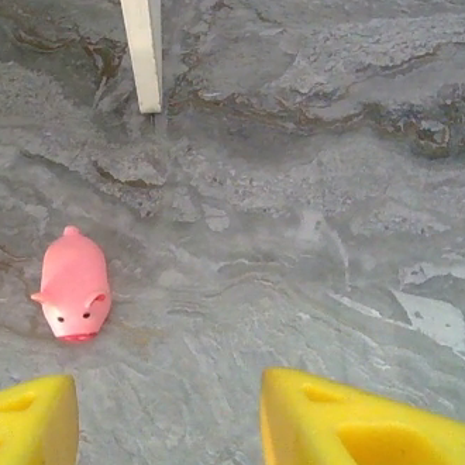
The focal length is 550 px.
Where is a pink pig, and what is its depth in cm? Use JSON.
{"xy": [73, 295], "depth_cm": 23.7}
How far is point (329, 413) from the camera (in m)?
0.073
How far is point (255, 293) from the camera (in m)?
0.259
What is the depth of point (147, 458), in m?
0.230
